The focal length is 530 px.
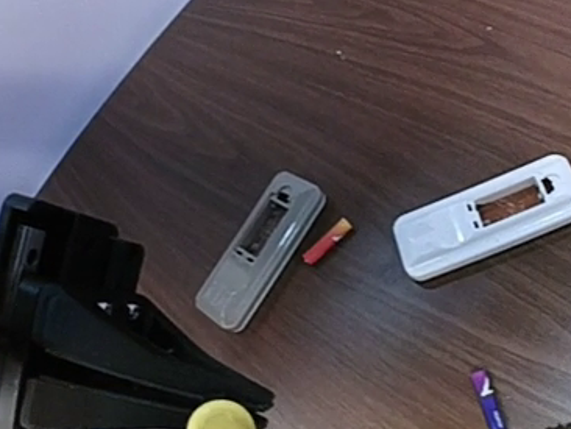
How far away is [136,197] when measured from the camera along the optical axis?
530mm

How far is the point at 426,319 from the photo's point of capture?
34.5 centimetres

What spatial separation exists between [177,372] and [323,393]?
22.0cm

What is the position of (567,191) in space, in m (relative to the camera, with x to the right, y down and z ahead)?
(0.184, -0.014, 0.313)

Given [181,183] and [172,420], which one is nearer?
[172,420]

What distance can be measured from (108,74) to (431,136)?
0.475 metres

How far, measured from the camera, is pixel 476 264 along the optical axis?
1.128 feet

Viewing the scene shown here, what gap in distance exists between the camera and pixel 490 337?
12.54 inches

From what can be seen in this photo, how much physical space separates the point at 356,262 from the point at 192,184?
7.51 inches

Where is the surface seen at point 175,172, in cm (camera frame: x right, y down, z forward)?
(-11.0, -4.1, 51.9)

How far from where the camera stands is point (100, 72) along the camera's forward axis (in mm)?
675

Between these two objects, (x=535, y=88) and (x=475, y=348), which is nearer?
(x=475, y=348)

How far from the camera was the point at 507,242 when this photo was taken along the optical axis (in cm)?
32.5

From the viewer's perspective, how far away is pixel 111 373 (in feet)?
0.510

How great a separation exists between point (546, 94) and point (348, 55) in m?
0.191

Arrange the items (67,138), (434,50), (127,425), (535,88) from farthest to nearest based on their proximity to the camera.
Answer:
(67,138)
(434,50)
(535,88)
(127,425)

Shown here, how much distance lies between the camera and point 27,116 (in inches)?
24.72

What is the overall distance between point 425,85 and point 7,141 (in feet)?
1.707

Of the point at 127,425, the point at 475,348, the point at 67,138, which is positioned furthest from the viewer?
the point at 67,138

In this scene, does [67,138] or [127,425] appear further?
[67,138]

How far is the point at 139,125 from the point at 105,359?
464mm

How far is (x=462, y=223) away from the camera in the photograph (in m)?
0.338

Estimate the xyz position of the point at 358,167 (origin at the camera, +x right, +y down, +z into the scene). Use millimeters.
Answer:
(58, -38, 422)
